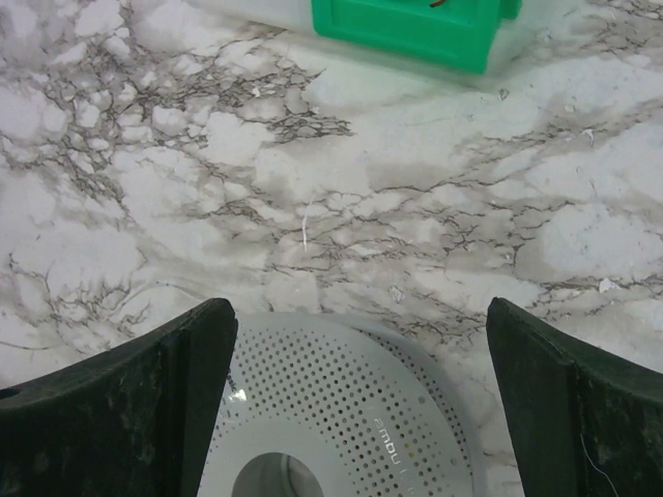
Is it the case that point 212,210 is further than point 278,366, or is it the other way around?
point 212,210

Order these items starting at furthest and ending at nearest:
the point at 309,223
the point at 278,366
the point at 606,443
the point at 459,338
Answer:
the point at 309,223, the point at 459,338, the point at 278,366, the point at 606,443

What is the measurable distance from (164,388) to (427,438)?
0.461ft

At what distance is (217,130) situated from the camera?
0.364 meters

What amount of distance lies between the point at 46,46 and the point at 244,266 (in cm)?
32.6

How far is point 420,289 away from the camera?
281 millimetres

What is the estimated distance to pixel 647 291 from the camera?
23.1cm

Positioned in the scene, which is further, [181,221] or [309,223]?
[181,221]

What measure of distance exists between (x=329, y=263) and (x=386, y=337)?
0.064 meters

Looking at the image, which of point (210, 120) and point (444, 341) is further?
point (210, 120)

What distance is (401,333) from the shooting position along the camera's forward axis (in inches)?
11.09

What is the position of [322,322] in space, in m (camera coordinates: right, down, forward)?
(-0.004, 0.038, 0.233)

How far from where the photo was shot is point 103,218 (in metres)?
0.398

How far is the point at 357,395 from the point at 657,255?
181mm

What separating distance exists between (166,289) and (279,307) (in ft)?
0.328

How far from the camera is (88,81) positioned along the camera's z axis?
431 millimetres

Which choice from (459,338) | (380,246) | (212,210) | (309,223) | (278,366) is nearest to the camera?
(278,366)

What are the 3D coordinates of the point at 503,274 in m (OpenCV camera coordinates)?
(0.104, 0.016, 0.262)

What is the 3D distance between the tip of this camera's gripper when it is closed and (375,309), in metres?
0.145

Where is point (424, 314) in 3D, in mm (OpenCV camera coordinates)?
(58, 41, 278)

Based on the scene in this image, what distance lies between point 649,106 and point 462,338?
0.175 metres

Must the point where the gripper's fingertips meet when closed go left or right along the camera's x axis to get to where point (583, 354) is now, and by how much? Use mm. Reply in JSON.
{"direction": "right", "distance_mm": 43}

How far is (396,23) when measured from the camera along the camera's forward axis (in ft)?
0.885

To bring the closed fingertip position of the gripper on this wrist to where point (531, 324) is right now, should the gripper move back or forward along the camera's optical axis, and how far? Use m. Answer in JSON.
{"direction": "back", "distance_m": 0.041}

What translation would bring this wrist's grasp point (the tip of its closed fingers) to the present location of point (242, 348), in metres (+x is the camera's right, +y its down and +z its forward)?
(-0.057, 0.034, 0.100)

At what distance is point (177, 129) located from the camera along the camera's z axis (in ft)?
1.246

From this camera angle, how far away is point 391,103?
308 millimetres
